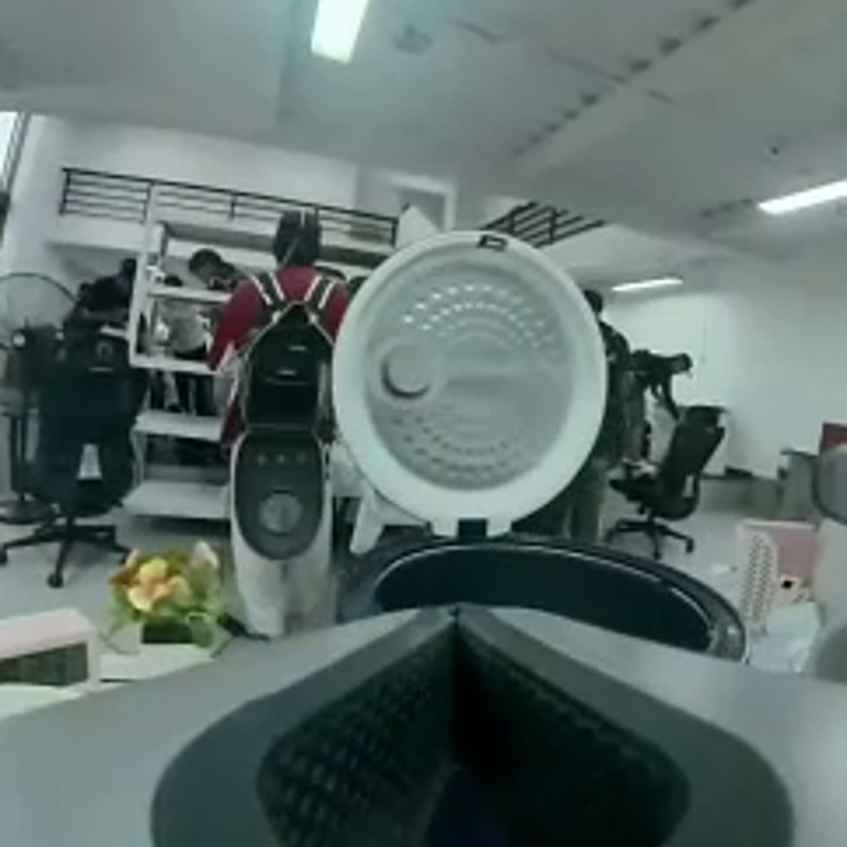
breadth of the lid (meters) ... 0.269
depth at the lid (meters) ... 0.485
